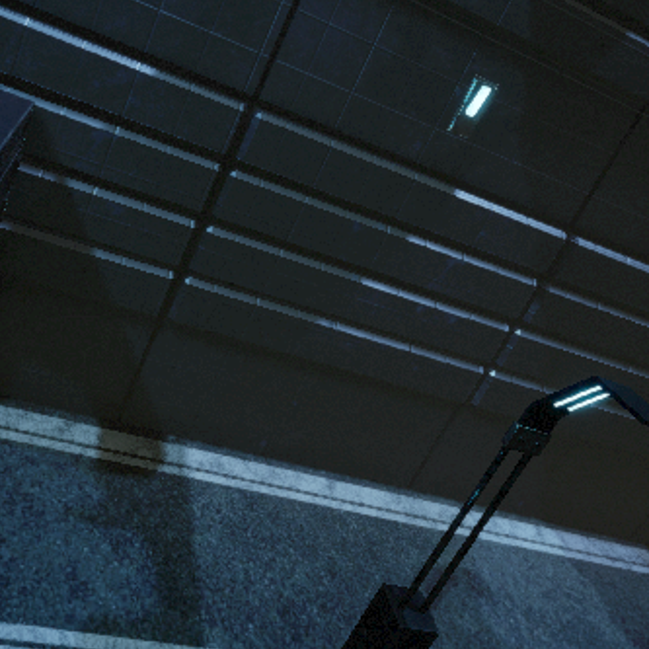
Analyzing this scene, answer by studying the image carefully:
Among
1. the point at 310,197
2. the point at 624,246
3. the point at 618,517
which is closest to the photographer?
the point at 310,197

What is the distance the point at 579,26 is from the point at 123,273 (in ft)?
25.3

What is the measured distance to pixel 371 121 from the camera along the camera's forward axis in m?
9.21

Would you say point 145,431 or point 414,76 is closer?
point 414,76

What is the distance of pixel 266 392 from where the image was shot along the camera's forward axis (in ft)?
37.2

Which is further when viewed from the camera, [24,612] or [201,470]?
[201,470]

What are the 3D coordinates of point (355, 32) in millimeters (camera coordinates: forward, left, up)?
(8427, -453, 4158)

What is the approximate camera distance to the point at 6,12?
22.7 feet

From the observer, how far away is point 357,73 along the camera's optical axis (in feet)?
28.7

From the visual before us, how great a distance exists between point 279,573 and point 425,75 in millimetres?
7727

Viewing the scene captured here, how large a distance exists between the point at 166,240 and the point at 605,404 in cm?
934

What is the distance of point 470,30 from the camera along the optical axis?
8887 mm

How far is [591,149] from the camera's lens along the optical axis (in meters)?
10.5

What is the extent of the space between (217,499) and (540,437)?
6.07m

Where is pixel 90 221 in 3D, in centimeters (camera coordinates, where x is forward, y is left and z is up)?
(860, 340, 149)

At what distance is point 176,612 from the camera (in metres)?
8.62

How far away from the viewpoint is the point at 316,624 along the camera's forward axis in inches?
380

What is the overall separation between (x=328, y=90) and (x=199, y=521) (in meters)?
6.80

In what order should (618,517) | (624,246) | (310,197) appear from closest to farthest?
(310,197)
(624,246)
(618,517)

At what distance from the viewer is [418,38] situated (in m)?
8.72

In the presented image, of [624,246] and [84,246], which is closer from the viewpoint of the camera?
[84,246]

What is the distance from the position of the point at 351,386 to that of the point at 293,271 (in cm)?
281

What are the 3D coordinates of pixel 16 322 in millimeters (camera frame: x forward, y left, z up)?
(9344, 4810, 24)
